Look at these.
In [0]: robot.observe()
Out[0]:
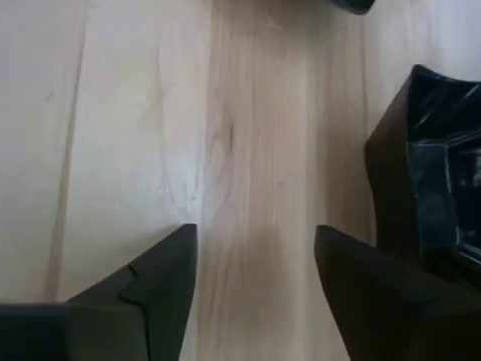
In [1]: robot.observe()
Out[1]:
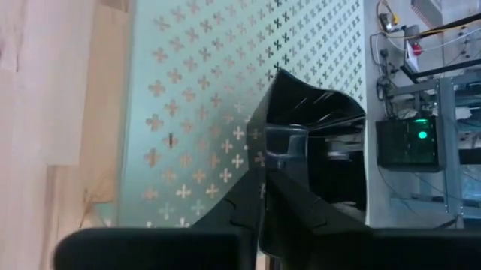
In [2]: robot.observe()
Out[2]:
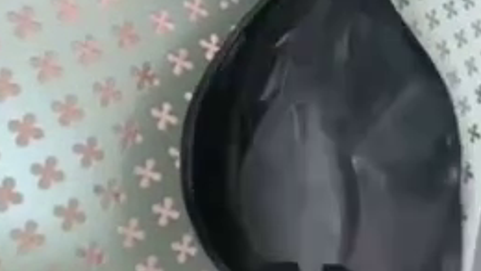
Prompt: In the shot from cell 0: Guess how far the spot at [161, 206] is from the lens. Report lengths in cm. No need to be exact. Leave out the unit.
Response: 11

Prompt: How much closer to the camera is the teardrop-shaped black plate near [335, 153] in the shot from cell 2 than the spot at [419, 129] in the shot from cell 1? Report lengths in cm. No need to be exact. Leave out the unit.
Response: 213

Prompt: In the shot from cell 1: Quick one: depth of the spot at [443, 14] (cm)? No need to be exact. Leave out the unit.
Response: 337

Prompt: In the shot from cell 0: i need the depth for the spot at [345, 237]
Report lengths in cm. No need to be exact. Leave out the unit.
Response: 9

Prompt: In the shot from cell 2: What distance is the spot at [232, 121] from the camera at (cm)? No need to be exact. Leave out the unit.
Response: 14

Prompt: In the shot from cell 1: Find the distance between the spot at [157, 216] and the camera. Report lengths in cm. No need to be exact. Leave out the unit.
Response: 11

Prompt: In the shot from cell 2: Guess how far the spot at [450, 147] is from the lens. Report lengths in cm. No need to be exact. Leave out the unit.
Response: 17

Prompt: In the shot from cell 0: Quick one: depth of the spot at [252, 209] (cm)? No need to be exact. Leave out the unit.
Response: 12

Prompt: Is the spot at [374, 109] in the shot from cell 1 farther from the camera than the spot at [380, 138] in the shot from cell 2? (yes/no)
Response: yes

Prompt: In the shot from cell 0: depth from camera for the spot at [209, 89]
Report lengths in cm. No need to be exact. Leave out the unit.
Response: 12

